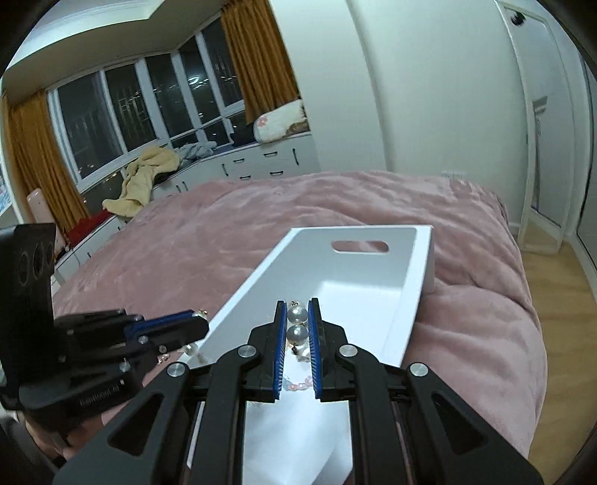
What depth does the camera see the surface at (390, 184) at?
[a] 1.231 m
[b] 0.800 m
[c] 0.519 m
[c]
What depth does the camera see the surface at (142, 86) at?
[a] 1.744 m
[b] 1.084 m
[a]
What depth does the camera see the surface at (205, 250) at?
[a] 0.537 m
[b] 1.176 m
[a]
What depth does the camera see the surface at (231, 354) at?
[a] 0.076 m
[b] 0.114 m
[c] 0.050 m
[a]
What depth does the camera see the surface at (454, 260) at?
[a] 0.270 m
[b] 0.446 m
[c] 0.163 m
[a]
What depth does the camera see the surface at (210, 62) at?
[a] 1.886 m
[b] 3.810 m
[a]
